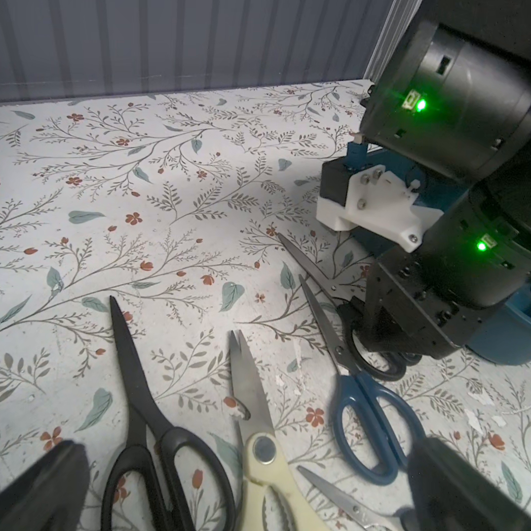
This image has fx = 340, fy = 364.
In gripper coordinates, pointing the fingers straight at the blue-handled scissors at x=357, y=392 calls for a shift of 0.084 meters right and 0.107 meters down.
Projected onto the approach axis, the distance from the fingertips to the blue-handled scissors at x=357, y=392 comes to 0.122 meters.
